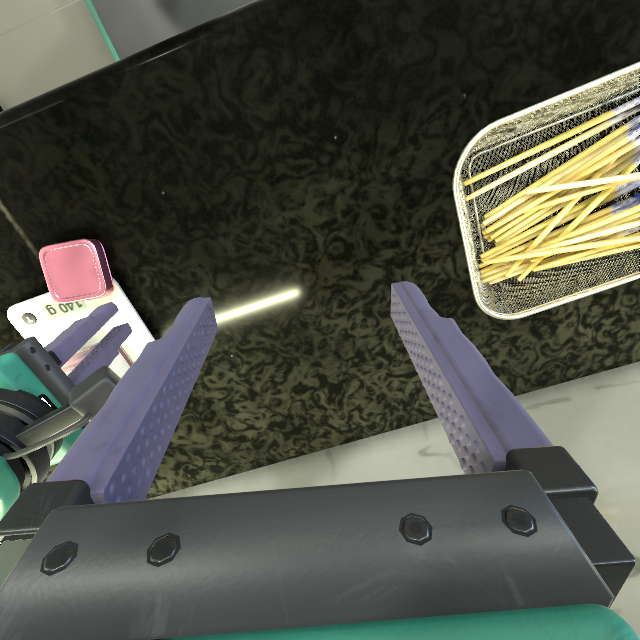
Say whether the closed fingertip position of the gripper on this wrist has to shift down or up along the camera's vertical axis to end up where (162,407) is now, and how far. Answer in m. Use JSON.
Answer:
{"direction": "down", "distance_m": 0.032}

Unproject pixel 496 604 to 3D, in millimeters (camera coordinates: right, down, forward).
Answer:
(22, 35, 44)

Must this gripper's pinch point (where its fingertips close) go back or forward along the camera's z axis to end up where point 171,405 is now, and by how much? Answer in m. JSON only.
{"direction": "back", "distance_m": 0.057}

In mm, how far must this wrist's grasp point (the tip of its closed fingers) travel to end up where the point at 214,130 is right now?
358

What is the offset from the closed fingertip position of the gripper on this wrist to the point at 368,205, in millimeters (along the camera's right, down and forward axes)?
(71, -143, 308)

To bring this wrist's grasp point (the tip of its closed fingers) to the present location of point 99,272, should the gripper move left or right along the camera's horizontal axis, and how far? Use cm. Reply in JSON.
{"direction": "left", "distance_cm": 27.6}

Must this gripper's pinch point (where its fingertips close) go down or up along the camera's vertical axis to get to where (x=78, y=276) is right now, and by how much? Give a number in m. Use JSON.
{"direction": "up", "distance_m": 0.050}

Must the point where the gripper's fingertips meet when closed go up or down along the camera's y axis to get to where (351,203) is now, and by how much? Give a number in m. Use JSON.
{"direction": "up", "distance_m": 0.145}

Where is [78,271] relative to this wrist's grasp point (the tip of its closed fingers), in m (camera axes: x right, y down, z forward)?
(-0.304, -0.056, 0.302)

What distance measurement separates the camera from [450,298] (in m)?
0.543

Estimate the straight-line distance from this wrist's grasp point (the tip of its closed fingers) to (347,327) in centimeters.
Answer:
39.4

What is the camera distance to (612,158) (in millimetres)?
421

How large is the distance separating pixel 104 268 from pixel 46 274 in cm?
7.3

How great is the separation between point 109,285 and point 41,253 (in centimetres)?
8.9

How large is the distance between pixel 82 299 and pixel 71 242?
7.3cm

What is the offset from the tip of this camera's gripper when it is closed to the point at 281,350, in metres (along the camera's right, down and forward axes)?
(-0.053, 0.054, 0.404)

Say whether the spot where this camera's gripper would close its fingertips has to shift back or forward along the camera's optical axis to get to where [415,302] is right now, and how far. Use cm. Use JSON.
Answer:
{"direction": "back", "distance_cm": 2.4}

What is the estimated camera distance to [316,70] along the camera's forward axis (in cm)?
40.6

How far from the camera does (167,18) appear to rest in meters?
0.860

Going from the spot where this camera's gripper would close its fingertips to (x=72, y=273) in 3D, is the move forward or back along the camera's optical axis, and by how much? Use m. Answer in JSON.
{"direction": "forward", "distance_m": 0.302}
